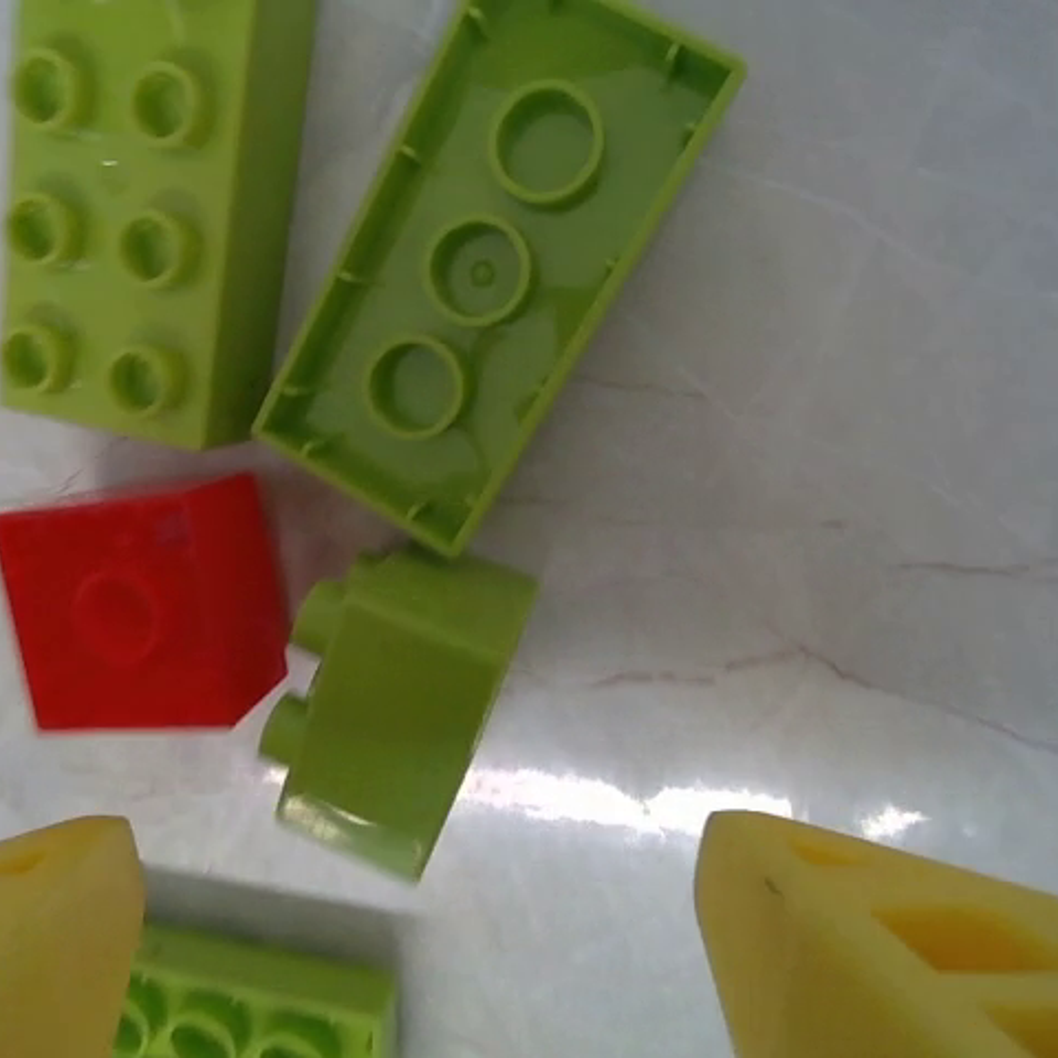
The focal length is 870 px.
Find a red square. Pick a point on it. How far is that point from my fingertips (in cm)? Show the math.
Where the fingertips would meet: at (415, 858), depth ≈ 9.3 cm
Red square: at (137, 600), depth ≈ 11.5 cm
Forward = object depth − fingertip depth = 11.5 − 9.3 = 2.2 cm
Right of the fingertips ≈ -3.7 cm
Down from the fingertips ≈ -2.6 cm
Distance = √(forward² + right² + down²) = √(2.2² + (-3.7)² + (-2.6)²) = 5.0 cm
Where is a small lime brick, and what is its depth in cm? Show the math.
Pixel: (395, 706)
Edge pixels: (317, 668), (481, 734)
Apparent size = √((481 − 317)² + (734 − 668)²) = 177 px
Actual size ≈ 2.0 cm
Depth = focal length × actual size ÷ apparent size = 870 × 2.0 ÷ 177 = 9.8 cm
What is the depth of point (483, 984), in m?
0.138
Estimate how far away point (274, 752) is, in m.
0.108
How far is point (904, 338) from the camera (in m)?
0.103
